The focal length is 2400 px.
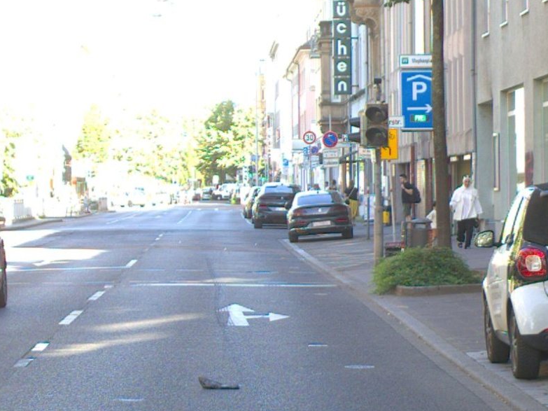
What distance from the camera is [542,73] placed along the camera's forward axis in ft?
158

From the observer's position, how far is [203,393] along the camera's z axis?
17.6 m

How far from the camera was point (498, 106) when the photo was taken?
55.4m

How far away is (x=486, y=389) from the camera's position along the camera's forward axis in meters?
18.2

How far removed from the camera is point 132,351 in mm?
21581

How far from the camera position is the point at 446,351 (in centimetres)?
2222

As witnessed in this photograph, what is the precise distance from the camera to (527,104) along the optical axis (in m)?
51.2

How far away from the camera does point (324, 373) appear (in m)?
19.4
